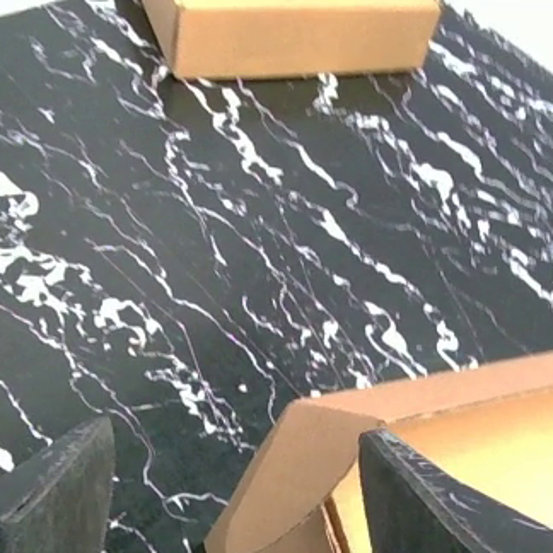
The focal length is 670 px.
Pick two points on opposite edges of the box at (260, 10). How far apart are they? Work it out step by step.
Real span ≈ 27.1 cm
Opposite edges: (145, 10), (439, 10)
Apparent span = 439 - 145 = 294 px
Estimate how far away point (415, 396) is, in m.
0.192
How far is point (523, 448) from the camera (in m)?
0.229
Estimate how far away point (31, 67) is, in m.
0.554
